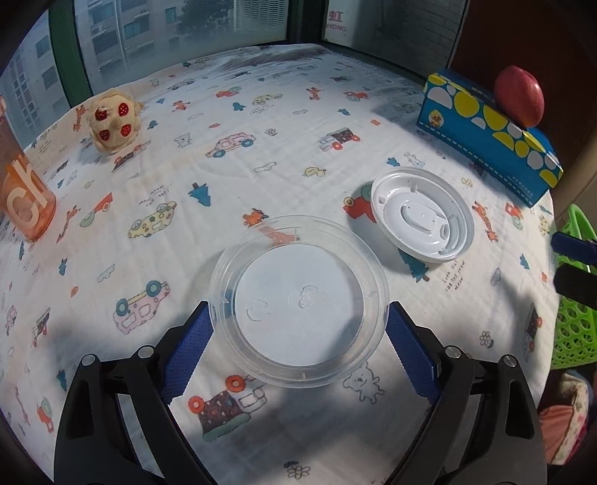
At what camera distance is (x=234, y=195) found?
0.180 metres

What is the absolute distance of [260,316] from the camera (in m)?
0.126

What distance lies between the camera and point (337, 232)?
5.59 inches

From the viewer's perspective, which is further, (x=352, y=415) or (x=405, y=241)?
(x=405, y=241)

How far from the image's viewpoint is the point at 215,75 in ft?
1.135

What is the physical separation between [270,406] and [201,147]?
0.780 ft

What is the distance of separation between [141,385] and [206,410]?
7.0 centimetres

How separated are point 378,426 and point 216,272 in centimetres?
13.9

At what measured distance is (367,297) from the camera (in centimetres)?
13.0

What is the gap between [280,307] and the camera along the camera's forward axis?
0.422 ft

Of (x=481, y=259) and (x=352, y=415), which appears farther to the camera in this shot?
(x=481, y=259)

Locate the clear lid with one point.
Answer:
[299, 302]

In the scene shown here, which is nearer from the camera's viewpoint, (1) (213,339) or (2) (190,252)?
(1) (213,339)

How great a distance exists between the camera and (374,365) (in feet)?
0.388

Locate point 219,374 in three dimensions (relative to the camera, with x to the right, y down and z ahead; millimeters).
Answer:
(-47, 77, 111)

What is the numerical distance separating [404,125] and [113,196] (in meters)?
0.363

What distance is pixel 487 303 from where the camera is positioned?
137 millimetres

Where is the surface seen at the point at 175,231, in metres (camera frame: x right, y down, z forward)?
(-0.096, -0.007, 0.159)
